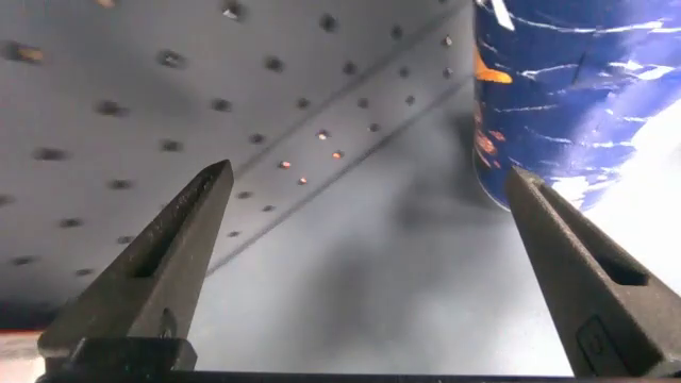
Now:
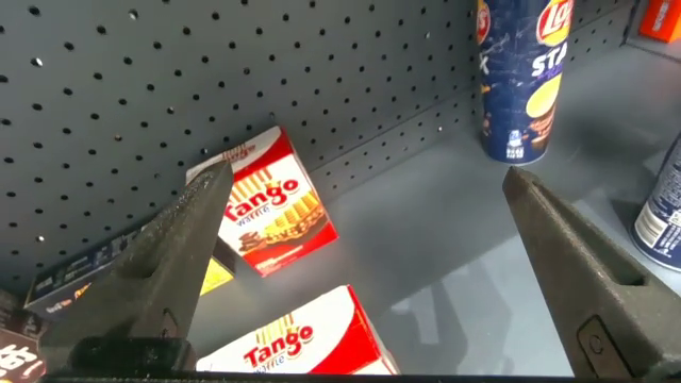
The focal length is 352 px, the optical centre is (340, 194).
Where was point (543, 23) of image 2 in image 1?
out of view
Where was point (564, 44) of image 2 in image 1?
out of view
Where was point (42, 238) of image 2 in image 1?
out of view
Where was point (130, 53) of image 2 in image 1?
out of view
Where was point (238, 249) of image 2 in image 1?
out of view
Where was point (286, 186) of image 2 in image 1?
out of view
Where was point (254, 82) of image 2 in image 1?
out of view
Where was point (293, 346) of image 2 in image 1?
out of view
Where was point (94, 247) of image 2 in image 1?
out of view
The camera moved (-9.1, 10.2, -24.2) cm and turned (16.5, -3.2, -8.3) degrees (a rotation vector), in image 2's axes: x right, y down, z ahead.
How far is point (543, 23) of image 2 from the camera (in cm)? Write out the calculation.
Match in image 1: out of view, so can't triangulate
Estimated depth ≈ 27.0 cm
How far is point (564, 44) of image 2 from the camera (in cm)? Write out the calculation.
Match in image 1: out of view, so can't triangulate
Estimated depth ≈ 29.3 cm
